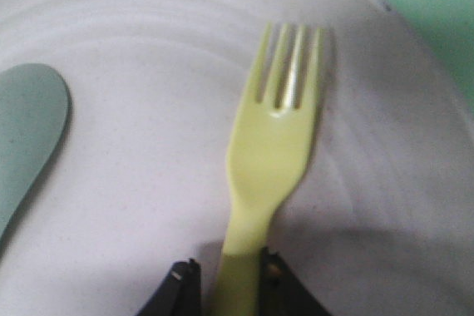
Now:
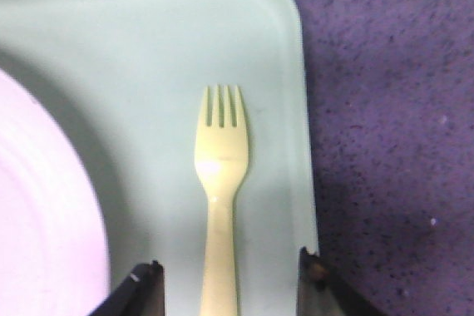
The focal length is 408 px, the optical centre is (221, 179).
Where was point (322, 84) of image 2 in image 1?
out of view
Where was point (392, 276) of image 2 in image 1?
out of view
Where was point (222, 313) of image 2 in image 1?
out of view
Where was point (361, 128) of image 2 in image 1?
out of view
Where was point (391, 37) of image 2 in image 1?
out of view
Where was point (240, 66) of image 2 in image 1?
out of view
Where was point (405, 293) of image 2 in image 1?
out of view
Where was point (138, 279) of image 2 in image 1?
on the gripper
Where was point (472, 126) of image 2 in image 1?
out of view
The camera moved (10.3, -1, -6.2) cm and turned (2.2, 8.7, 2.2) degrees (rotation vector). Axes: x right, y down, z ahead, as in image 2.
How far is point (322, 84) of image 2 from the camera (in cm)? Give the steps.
Match in image 1: out of view, so can't triangulate
Depth by eye: about 20.7 cm
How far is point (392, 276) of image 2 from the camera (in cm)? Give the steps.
Match in image 1: out of view, so can't triangulate
Depth by eye: about 19.7 cm
